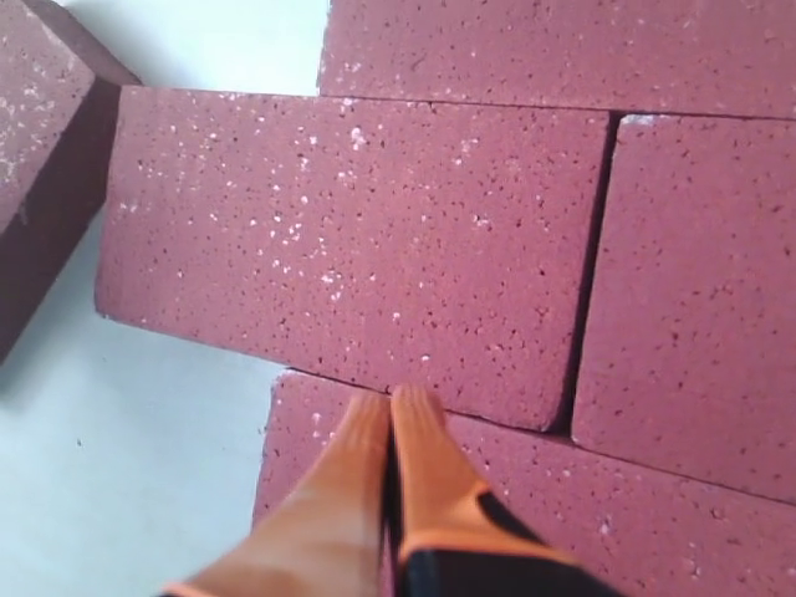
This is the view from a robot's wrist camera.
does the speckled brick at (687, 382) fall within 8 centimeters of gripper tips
nope
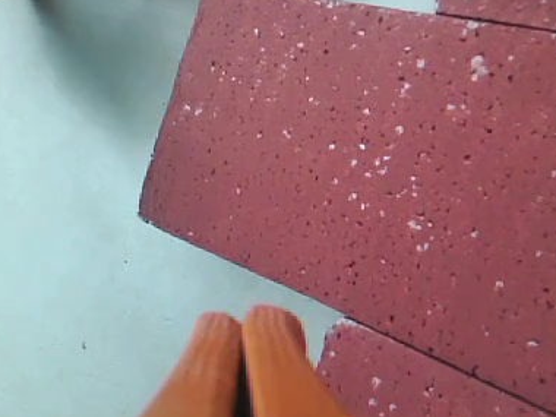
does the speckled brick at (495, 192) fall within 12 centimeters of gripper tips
nope
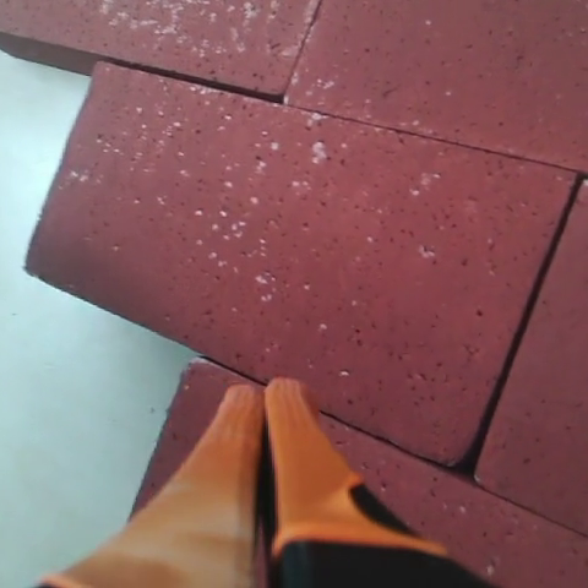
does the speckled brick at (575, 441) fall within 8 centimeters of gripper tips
nope
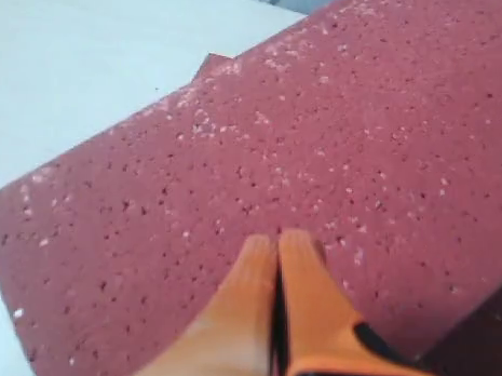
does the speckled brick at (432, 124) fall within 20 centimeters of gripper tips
yep
